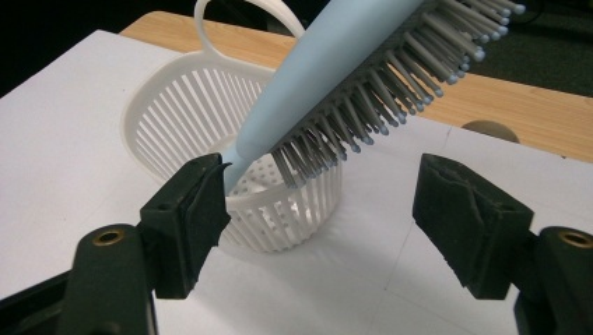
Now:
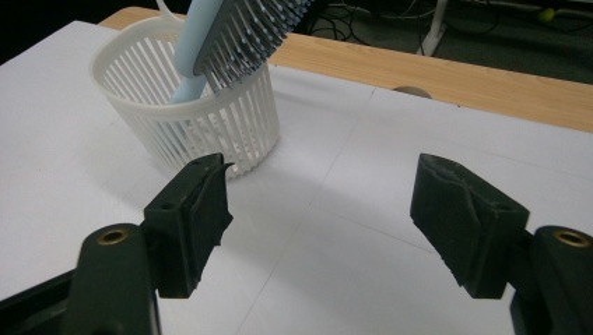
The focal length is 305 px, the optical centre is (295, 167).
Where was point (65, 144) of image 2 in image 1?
[91, 186]
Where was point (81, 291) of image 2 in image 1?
on the gripper
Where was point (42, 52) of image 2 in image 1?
[65, 68]
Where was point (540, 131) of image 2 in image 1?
out of view
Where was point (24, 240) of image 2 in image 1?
hidden
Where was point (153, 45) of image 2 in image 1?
[191, 82]
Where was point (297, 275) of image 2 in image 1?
out of view
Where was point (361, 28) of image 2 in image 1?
hidden
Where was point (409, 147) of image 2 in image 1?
hidden
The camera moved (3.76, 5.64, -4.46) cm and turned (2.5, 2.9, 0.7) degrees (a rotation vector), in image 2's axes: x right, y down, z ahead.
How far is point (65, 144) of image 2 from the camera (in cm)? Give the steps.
Same point in image 1: (91, 186)
Lens distortion: small
With the camera's turn undone = (91, 186) rotated by (-2.5, -2.9, -0.7) degrees = (67, 203)
Shift in y = 203 − 144 = 59 px
Pixels from centre = 203 − 167 = 36 px
Depth = (focal length × move down − pixels from centre × move ahead) ÷ shift = (305 × 5.64 − 36 × (-4.46)) ÷ 59 = (1720.2 − (-160.56)) ÷ 59 = 1880.76 ÷ 59 = 31.9 cm
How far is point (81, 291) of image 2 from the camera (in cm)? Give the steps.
Same point in image 1: it moves with the camera, so can't triangulate
Depth ≈ 5.2 cm
